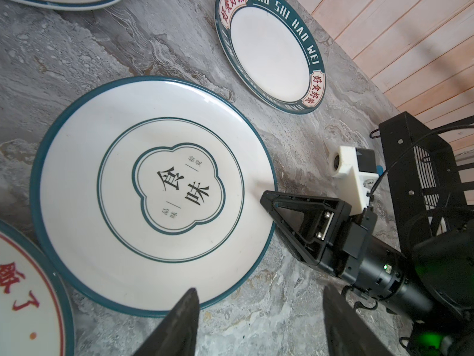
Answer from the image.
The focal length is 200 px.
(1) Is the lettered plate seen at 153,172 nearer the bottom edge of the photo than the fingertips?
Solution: No.
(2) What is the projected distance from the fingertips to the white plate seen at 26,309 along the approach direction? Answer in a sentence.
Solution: Only counting the approach direction, the white plate seen at 26,309 is forward of the fingertip plane by 1.7 centimeters.
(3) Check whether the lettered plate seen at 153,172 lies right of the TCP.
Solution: no
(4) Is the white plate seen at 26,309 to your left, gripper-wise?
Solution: yes
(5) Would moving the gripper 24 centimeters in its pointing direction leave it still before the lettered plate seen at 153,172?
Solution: no
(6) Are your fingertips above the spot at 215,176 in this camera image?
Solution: No.
